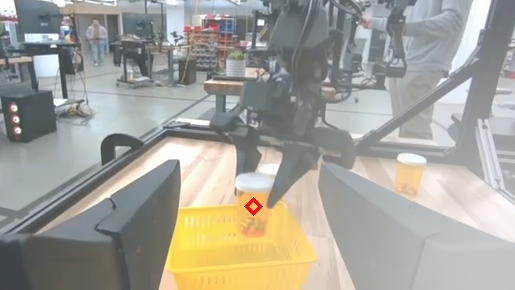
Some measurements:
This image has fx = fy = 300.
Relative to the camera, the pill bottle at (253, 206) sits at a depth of 35.2 cm.
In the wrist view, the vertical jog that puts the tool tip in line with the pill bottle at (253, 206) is 15.3 cm down.
